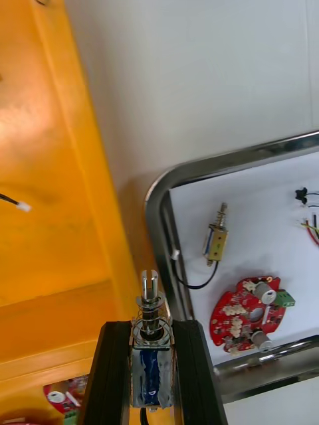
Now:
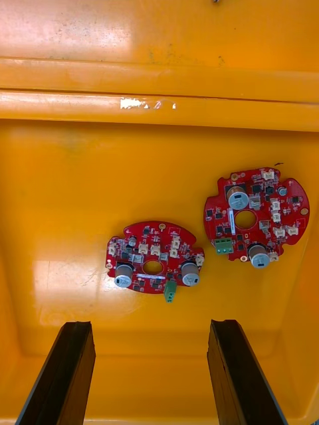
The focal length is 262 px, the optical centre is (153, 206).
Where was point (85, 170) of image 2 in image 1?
out of view
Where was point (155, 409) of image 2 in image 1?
out of view
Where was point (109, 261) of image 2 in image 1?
out of view
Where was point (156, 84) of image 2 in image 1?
out of view
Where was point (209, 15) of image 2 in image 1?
out of view
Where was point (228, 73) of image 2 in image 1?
out of view
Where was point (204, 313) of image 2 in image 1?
out of view
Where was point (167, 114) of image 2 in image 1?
out of view
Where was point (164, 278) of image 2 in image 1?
out of view
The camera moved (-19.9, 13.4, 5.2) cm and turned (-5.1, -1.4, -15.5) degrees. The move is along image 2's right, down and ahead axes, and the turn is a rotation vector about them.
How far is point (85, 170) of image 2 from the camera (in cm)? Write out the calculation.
In image 1: out of view, so can't triangulate
Estimated depth: about 22.5 cm
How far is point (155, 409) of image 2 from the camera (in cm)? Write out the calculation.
In image 1: out of view, so can't triangulate
Estimated depth: about 27.9 cm
